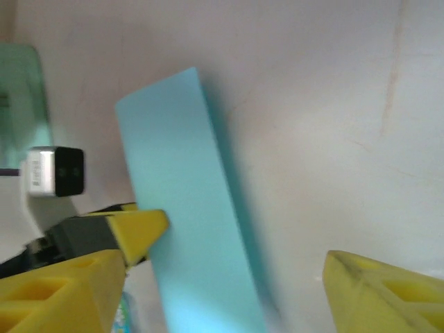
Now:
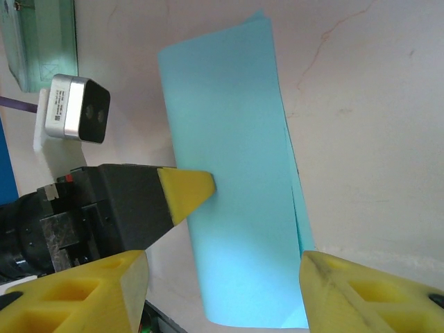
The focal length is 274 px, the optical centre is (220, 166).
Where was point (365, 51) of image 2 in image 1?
[252, 123]
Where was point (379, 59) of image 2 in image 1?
[261, 127]
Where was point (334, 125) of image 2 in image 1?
[246, 174]
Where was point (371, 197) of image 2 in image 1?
[280, 222]
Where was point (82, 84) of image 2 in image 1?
moved
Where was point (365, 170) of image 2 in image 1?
[272, 203]
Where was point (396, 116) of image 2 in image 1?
[279, 164]
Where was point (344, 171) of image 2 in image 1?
[260, 206]
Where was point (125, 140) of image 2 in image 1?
[101, 204]
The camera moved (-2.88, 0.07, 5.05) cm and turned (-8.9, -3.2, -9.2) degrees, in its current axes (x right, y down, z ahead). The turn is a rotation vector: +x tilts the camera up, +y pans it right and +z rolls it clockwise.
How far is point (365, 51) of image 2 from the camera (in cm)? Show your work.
Match in image 1: (252, 123)
Lens distortion: small
Without the rotation = (252, 123) rotated by (8.9, 3.2, 9.2) degrees = (279, 85)
Disparity in x = 279 - 365 = -86 px
Pixels from centre = 279 - 220 = 59 px
Depth = (focal length * move right - pixels from centre * move ahead) / disparity = (274 * (-2.88) - 59 * 5.05) / (-86) = (-789.12 - 297.95) / (-86) = -1087.07 / (-86) = 12.6 cm
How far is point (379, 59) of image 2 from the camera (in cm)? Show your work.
Match in image 1: (261, 127)
Lens distortion: small
Without the rotation = (261, 127) rotated by (8.9, 3.2, 9.2) degrees = (288, 90)
Disparity in x = 288 - 379 = -91 px
Pixels from centre = 288 - 220 = 68 px
Depth = (focal length * move right - pixels from centre * move ahead) / disparity = (274 * (-2.88) - 68 * 5.05) / (-91) = (-789.12 - 343.4) / (-91) = -1132.52 / (-91) = 12.4 cm
